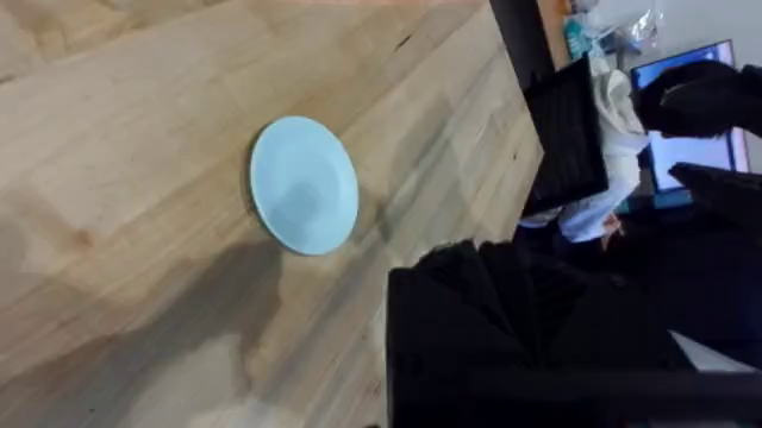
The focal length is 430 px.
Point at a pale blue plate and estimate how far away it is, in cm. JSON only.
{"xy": [303, 177], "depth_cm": 35.1}
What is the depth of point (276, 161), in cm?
33.1
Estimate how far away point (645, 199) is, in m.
2.06
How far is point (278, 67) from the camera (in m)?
0.36
